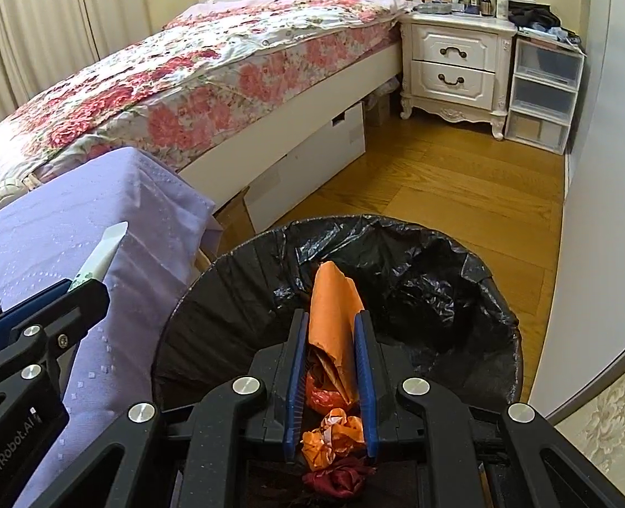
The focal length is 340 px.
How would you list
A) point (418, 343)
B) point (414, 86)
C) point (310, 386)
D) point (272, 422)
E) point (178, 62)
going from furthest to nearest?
point (414, 86) → point (178, 62) → point (418, 343) → point (310, 386) → point (272, 422)

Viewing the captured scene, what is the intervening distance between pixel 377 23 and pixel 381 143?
54.7cm

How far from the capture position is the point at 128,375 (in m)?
0.175

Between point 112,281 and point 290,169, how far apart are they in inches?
38.51

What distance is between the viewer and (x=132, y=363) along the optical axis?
0.188 metres

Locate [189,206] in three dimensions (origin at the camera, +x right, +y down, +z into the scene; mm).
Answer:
(-152, -57, 400)

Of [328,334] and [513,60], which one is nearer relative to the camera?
[328,334]

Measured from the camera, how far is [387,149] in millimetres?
1428

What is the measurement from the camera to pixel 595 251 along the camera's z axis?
510 millimetres

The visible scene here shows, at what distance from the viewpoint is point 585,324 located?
1.481 ft

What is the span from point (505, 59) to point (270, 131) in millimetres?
1063

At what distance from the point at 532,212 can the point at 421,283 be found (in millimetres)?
1036

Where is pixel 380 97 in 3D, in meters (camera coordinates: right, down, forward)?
(0.314, -0.728, 1.459)

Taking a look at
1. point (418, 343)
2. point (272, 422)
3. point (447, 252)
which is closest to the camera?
point (272, 422)

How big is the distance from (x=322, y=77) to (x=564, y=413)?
44.15 inches

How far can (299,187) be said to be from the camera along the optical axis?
1210 mm

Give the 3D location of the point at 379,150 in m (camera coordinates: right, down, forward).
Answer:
(0.292, -0.451, 1.429)

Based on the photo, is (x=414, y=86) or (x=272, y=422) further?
(x=414, y=86)

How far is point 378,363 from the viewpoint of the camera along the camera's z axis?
8.9 cm

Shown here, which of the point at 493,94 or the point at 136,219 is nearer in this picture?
the point at 136,219

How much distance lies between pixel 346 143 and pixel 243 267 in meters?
1.116

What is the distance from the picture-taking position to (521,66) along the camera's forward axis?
3.698ft

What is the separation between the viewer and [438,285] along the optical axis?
0.932 ft
